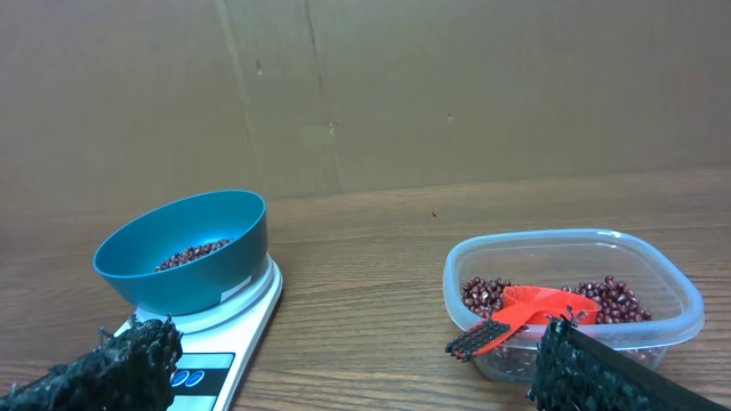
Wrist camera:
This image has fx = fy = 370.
The scene depth at the spot at column 211, row 313 is 13.6 inches.
From where the picture was taken, the spot at column 257, row 80 is about 23.6 inches away.
The camera's distance to the spot at column 363, row 195 comes out to 24.9 inches.
Seen from the camera, the spot at column 51, row 194 lies at a depth of 30.6 inches.
Looking at the spot at column 318, row 289 and the spot at column 579, row 135, the one further back is the spot at column 579, row 135.
